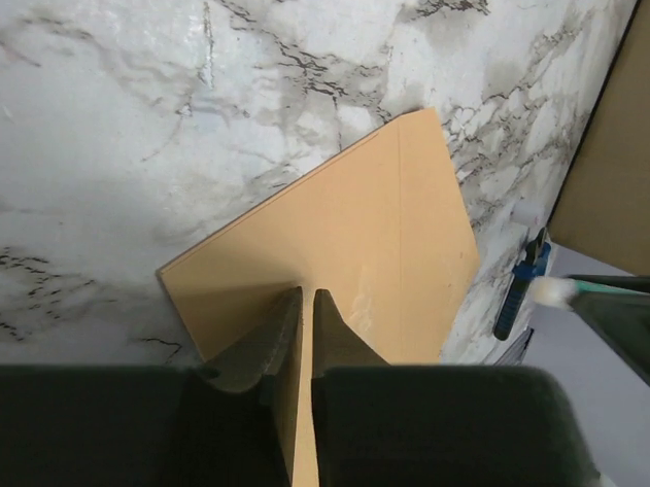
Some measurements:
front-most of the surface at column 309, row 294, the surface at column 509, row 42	the surface at column 309, row 294
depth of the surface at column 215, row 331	12.7cm
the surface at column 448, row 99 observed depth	18.8cm
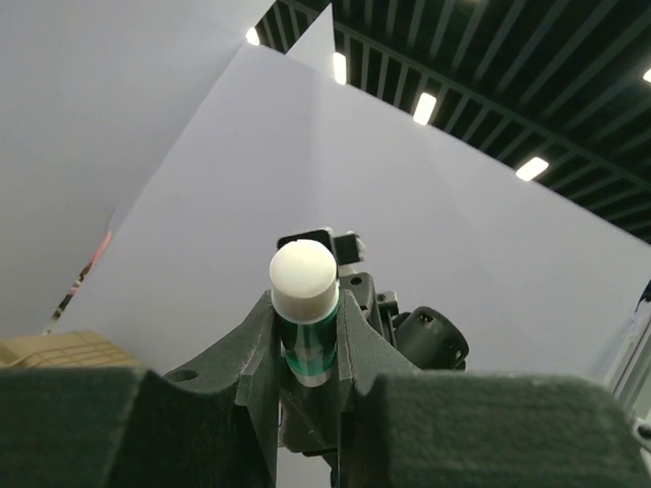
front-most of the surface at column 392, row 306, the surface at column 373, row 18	the surface at column 392, row 306
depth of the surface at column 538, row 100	233.9cm
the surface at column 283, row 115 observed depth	87.3cm
